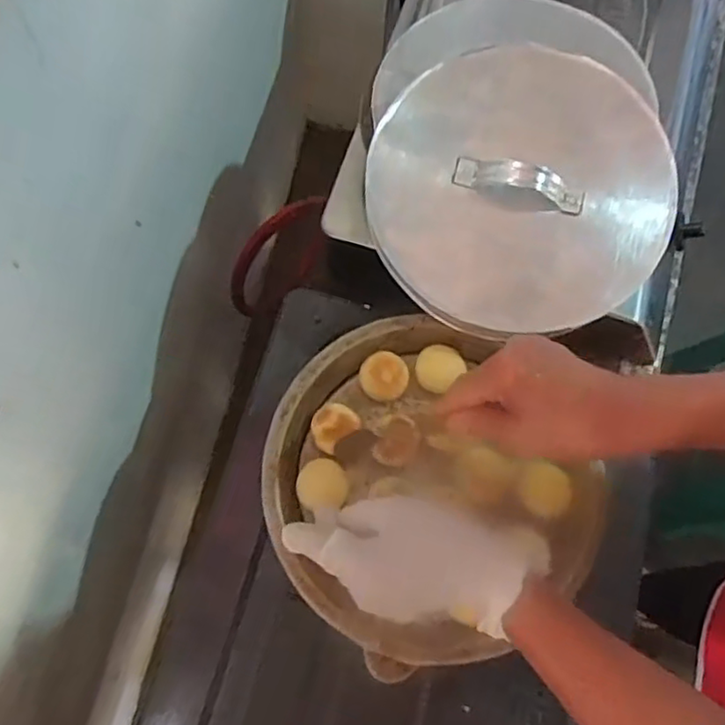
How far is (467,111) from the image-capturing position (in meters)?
0.547

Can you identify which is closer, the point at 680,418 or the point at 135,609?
the point at 680,418

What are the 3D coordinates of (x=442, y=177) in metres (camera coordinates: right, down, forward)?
(0.067, -0.156, 0.535)

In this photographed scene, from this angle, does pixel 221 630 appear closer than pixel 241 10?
No

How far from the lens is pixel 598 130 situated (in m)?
0.548

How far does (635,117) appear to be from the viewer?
54.7cm

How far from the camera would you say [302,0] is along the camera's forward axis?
975 mm

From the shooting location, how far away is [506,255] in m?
0.523

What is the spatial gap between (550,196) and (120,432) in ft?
1.531

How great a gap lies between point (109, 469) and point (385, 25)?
0.840 meters

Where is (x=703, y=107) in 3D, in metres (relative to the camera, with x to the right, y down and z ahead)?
(0.449, -0.335, 0.838)

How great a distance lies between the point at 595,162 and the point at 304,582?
42.1cm

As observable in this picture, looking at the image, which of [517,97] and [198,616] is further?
[198,616]

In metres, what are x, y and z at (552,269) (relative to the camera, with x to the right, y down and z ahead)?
(0.156, -0.076, 0.523)

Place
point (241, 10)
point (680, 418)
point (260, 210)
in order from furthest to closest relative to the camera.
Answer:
point (260, 210) → point (241, 10) → point (680, 418)

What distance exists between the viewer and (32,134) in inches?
24.39

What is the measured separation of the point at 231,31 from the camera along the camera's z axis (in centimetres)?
76.2

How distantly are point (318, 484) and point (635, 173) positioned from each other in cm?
37.5

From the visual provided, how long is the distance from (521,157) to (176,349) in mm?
719

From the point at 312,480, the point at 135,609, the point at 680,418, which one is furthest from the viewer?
the point at 135,609

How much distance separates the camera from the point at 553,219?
21.02 inches

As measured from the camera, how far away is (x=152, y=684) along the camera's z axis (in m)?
0.963

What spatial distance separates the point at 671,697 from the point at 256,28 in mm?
802
